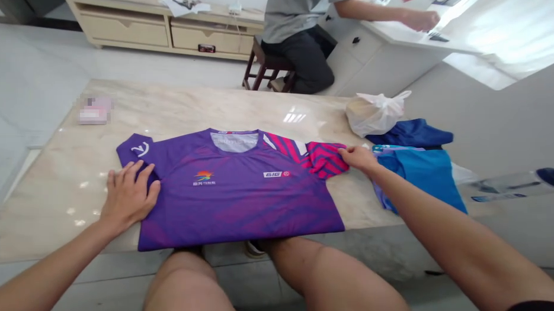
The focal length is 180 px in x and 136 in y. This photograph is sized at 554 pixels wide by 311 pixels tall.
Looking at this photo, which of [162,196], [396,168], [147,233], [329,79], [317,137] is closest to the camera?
[147,233]

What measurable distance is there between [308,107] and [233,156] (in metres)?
0.466

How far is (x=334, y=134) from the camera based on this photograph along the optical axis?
0.732 metres

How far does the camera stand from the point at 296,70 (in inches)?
43.66

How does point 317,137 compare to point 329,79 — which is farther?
point 329,79

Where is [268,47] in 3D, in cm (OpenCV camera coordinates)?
(-5.1, -81.4, 103.7)

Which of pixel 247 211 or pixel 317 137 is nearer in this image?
pixel 247 211

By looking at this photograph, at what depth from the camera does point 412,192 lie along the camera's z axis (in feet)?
1.287

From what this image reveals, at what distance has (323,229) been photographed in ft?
1.574

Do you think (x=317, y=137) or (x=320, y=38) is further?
(x=320, y=38)

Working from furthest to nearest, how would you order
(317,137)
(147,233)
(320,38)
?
(320,38) > (317,137) > (147,233)

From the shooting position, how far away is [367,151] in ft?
1.859

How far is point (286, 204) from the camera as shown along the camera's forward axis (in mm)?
482

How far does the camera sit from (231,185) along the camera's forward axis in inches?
18.26

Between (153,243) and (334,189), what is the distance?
471 millimetres

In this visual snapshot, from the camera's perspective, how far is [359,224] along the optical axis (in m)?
0.518

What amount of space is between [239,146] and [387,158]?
0.441 metres

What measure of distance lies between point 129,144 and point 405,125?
37.90 inches

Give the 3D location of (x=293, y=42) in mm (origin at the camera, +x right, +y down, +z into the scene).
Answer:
(81, -799, 997)

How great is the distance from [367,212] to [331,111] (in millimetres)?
523

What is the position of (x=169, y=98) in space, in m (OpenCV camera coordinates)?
(-0.382, -0.272, 0.589)

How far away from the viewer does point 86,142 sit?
15.72 inches

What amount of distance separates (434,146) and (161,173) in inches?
37.10
